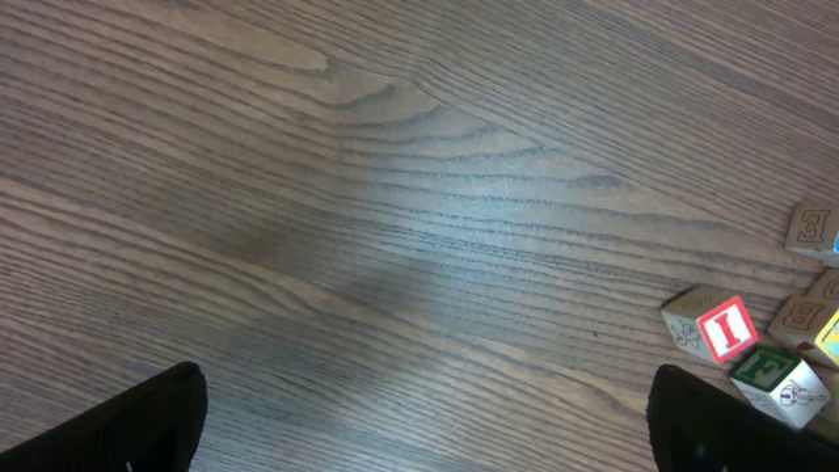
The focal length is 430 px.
**Question:** Work out how much the end effector should move sideways and vertically to point at the pale wooden block at x=781, y=387. Report lengths in m. Use a full sentence.
**Answer:** Aiming the tool tip at the pale wooden block at x=781, y=387 without moving forward requires 0.209 meters to the right and 0.113 meters down.

**Question:** how far forward must the claw go to be level with the pale wooden block at x=781, y=387
Report lengths in m. Use a full sentence.
**Answer:** For the fingertips to be even with the pale wooden block at x=781, y=387, the arm must advance 0.110 meters.

